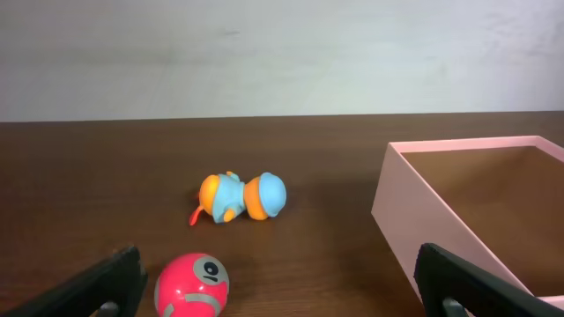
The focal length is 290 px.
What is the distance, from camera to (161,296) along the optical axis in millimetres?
213

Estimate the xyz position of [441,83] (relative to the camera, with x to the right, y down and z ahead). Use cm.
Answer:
(35.2, -16.9, 63.1)

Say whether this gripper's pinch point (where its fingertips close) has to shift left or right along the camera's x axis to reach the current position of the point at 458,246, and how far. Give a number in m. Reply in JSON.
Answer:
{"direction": "right", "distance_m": 0.132}

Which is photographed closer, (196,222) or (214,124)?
(196,222)

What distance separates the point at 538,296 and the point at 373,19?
49.5 cm

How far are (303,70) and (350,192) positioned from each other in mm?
300

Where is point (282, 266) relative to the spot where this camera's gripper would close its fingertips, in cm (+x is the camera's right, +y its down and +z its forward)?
(0.1, 7.7, 20.0)

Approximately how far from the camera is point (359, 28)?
1.829 feet

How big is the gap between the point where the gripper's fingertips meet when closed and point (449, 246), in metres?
0.186

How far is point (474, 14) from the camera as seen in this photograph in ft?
1.853

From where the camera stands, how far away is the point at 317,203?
0.381m

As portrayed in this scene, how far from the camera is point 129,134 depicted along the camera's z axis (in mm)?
543

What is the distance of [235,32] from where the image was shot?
1.765 feet

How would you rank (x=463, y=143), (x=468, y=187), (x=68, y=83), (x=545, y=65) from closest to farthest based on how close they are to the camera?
(x=463, y=143) → (x=468, y=187) → (x=68, y=83) → (x=545, y=65)

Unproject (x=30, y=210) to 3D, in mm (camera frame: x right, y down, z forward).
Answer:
(-321, 65, 359)

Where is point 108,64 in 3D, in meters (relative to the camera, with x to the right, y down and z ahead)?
(-0.334, -0.182, 0.545)

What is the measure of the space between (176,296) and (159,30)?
0.486 m

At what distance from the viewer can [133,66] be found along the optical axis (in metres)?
0.551

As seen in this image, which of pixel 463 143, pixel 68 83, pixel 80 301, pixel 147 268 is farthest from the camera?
pixel 68 83

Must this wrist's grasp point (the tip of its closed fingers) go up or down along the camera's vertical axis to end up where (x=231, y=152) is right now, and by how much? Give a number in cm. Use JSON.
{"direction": "up", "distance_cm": 4.5}

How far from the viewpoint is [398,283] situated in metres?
0.279

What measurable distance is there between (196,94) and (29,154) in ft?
0.987

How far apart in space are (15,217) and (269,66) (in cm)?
45.8

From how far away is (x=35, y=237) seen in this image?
321 millimetres

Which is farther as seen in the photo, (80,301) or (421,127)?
(421,127)

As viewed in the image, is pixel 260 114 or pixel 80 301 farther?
pixel 260 114

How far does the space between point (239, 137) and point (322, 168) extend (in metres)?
0.175
